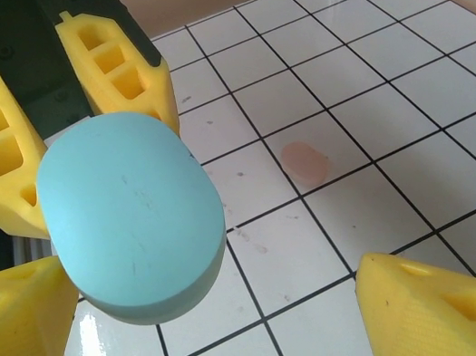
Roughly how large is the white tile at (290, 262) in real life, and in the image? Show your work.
Actual size ≈ 9.3 cm
Edges: (268, 216), (307, 295)
Size in pixels = √((307 − 268)² + (295 − 216)²) = 88 px
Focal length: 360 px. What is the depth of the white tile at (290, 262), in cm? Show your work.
Depth = focal length × actual size / size in pixels = 360 × 9.3 / 88 = 38.0 cm
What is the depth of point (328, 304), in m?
0.34
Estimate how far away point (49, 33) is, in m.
0.15
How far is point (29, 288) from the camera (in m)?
0.07
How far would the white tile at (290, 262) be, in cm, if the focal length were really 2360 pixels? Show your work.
Depth = focal length × actual size / size in pixels = 2360 × 9.3 / 88 = 249.4 cm
